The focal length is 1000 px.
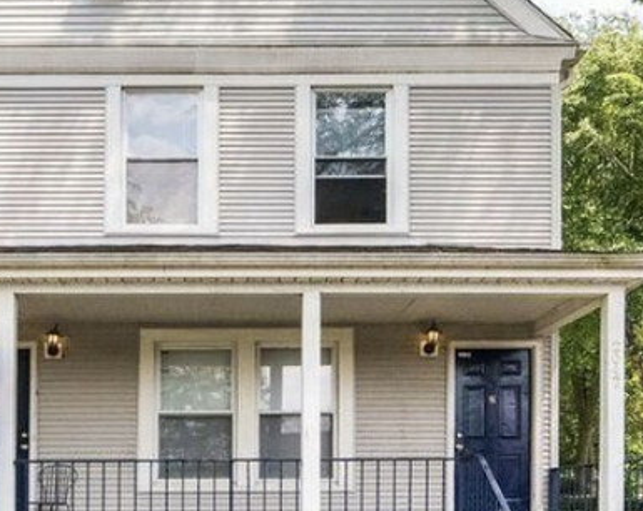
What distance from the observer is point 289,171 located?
10904 millimetres

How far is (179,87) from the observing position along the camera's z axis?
35.5 feet

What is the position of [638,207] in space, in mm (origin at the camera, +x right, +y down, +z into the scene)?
(6146, -957, 20908)

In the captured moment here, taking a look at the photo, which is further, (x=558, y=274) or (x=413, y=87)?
(x=413, y=87)

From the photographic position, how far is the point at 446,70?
11143 millimetres

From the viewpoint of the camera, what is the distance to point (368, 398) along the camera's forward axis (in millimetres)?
10959

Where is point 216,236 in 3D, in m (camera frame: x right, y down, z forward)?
(-1.13, -0.21, 10.68)

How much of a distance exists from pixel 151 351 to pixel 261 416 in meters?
1.39

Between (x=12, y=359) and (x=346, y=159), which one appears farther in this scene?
(x=346, y=159)

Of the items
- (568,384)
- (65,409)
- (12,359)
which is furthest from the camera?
(568,384)

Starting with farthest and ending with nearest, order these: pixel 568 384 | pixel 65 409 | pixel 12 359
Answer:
1. pixel 568 384
2. pixel 65 409
3. pixel 12 359

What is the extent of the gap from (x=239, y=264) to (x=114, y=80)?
10.3 feet

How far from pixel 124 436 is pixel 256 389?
1.51 meters

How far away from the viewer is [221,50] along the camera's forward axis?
1078 cm

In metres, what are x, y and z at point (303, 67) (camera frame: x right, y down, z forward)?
(-0.21, -2.04, 10.92)

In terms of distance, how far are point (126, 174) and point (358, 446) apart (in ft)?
12.5

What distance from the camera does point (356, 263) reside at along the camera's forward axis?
8.92 metres

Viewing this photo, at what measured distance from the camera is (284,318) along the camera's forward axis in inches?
425

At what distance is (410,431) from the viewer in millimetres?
10979

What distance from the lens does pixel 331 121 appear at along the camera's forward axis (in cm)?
1108

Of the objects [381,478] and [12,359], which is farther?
[381,478]

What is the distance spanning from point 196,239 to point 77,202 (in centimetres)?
135

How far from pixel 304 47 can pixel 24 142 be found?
322cm
